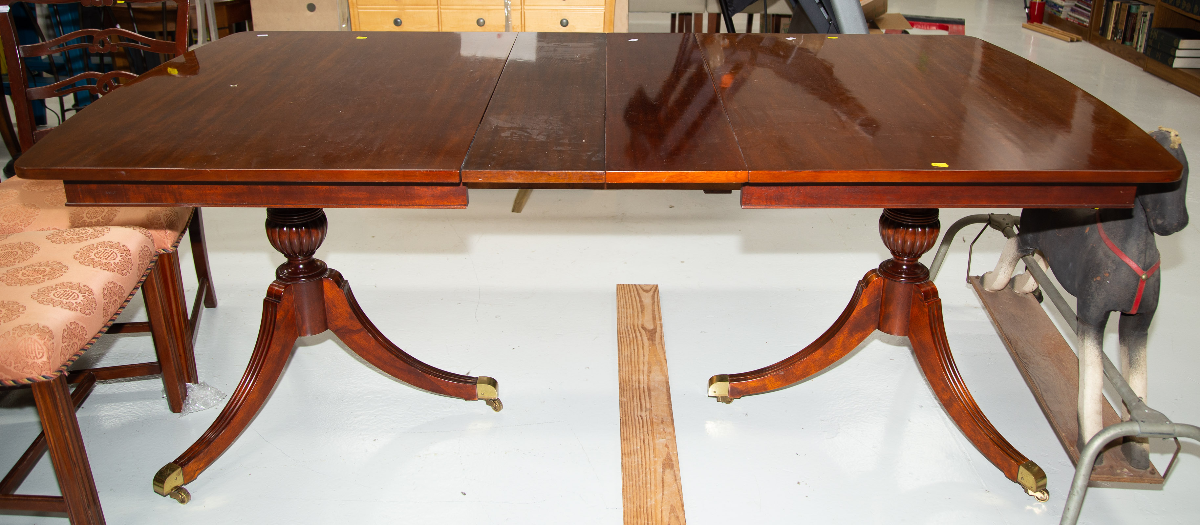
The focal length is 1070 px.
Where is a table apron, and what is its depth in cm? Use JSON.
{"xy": [269, 196], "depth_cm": 185.3}
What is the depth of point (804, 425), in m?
2.421
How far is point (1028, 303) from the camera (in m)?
2.866
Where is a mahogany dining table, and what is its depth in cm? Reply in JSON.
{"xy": [595, 140], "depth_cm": 192.3}
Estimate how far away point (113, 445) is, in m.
2.336
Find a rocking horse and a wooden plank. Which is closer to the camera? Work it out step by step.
Rocking horse: at (1103, 279), depth ~ 209.9 cm
Wooden plank: at (1053, 375), depth ~ 253.0 cm
Comparison: 209.9 < 253.0
Answer: rocking horse
